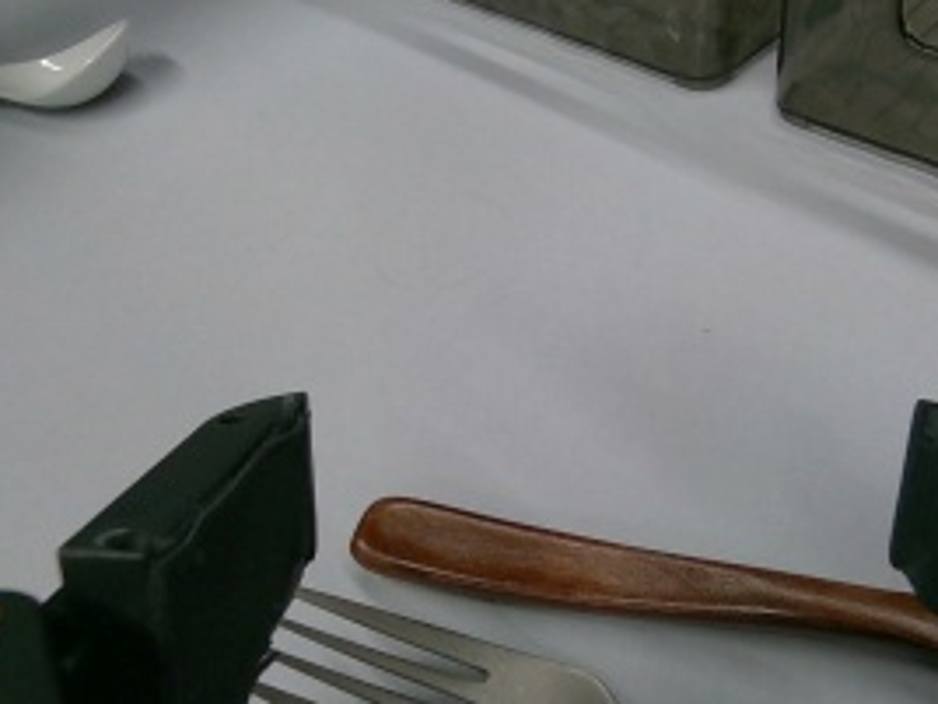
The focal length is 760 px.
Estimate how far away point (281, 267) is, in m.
0.217
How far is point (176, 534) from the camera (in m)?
0.062
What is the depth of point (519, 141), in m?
0.234
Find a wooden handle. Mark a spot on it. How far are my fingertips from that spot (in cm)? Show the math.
Where the fingertips would meet: at (588, 423), depth ≈ 11.2 cm
Wooden handle: at (428, 544), depth ≈ 14.7 cm
Ahead = object depth - fingertip depth = 14.7 - 11.2 = 3.5 cm
Right of the fingertips ≈ -2.8 cm
Down from the fingertips ≈ 2.5 cm
Total distance = sqrt(ahead^2 + right^2 + down^2) = sqrt(3.5^2 + (-2.8)^2 + 2.5^2) = 5.1 cm
